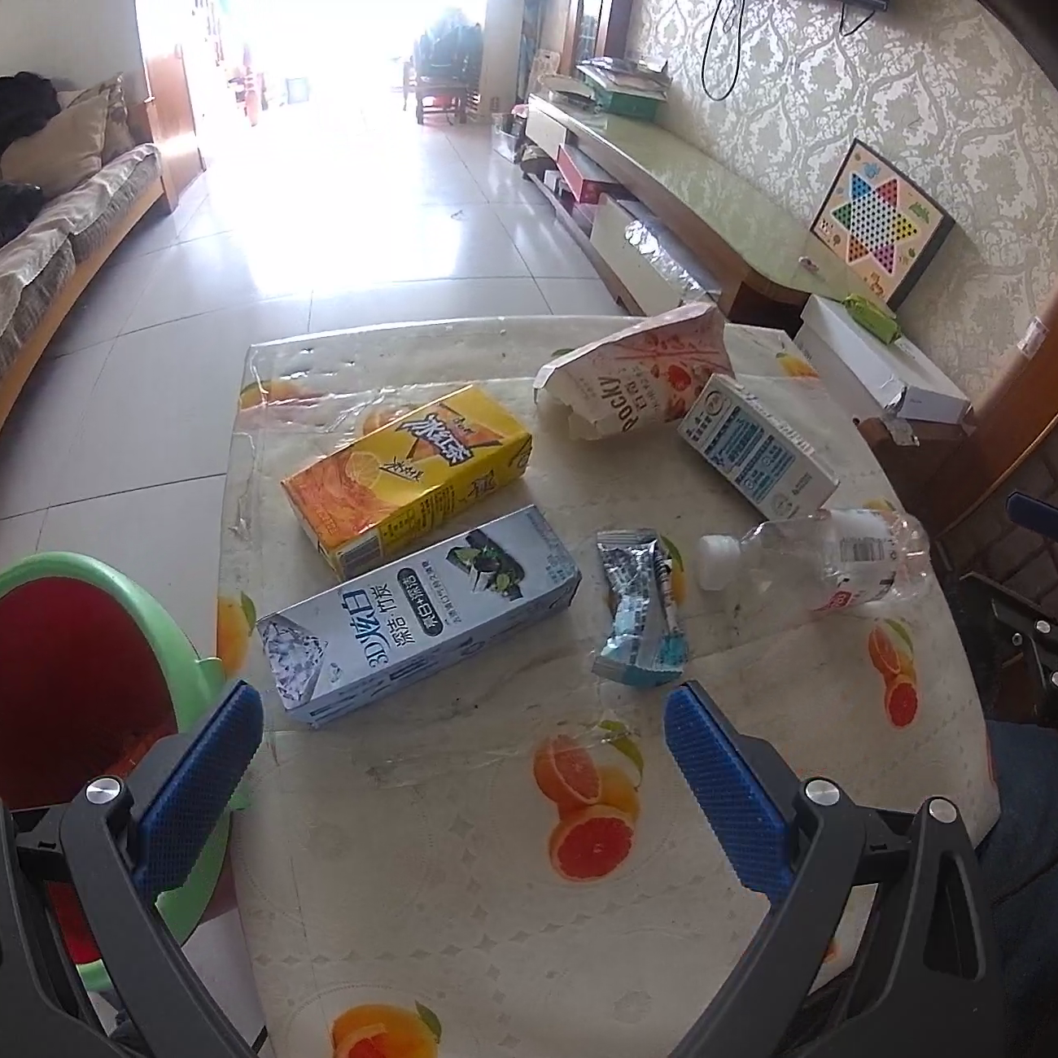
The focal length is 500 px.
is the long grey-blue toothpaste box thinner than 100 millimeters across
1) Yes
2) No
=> 1
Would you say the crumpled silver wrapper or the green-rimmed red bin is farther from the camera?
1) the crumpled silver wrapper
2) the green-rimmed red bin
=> 2
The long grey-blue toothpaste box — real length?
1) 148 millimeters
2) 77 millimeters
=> 1
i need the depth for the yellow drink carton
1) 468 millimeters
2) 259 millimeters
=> 2
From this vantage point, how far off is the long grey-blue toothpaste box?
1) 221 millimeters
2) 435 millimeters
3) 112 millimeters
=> 1
